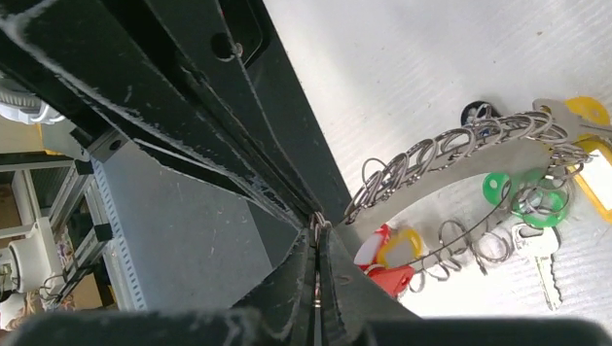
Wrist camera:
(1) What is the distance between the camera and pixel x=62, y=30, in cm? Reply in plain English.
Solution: Seen from the camera, pixel x=62, y=30 lies at a depth of 11 centimeters.
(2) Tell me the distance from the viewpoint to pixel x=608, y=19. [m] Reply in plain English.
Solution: The z-distance from the camera to pixel x=608, y=19 is 0.20 meters.
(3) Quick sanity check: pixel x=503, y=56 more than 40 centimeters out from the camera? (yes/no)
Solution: no
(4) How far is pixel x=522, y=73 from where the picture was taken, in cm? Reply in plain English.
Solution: From where the picture was taken, pixel x=522, y=73 is about 23 centimeters away.
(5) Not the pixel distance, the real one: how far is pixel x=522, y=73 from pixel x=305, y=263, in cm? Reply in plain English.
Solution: The distance from pixel x=522, y=73 to pixel x=305, y=263 is 20 centimeters.
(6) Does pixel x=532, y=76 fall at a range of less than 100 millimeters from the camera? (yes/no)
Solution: no
